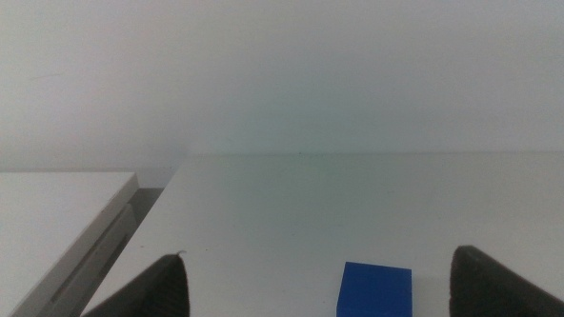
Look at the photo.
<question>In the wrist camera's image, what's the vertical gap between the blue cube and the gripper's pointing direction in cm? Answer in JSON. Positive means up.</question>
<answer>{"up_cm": -11.6}</answer>
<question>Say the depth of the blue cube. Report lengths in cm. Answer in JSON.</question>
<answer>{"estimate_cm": 29.5}</answer>
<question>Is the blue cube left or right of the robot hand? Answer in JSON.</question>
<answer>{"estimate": "right"}</answer>
